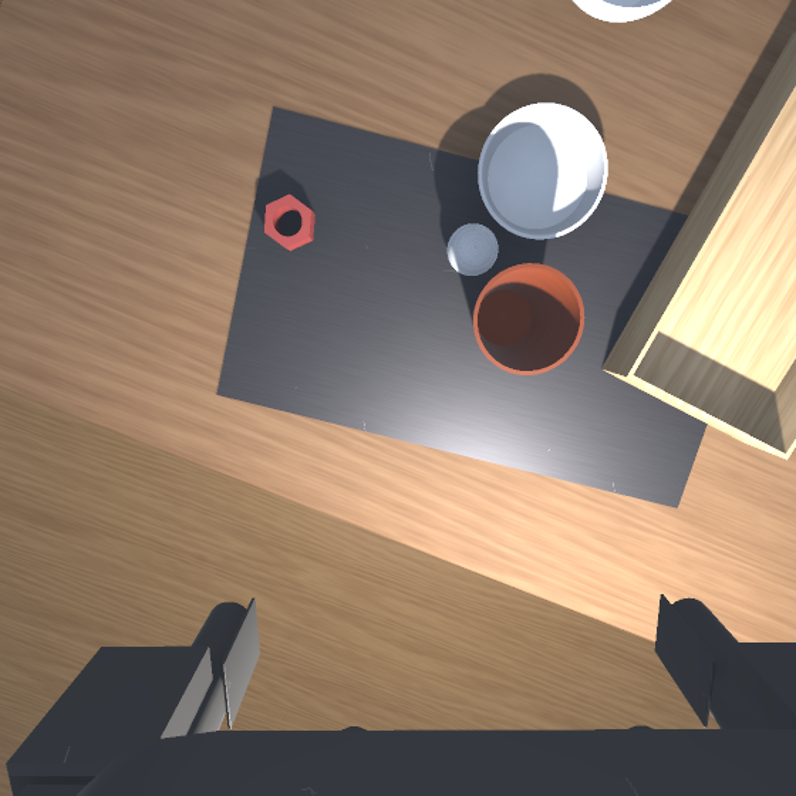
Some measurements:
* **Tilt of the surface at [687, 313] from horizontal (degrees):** 0
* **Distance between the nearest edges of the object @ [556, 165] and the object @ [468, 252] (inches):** 0.4
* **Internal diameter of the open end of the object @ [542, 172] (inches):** 4.0
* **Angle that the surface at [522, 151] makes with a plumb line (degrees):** 90
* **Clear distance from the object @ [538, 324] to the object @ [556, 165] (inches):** 1.5
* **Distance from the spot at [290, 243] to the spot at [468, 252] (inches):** 5.9
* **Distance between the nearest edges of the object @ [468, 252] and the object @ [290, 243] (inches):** 4.6
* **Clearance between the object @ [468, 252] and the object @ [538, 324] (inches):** 0.5
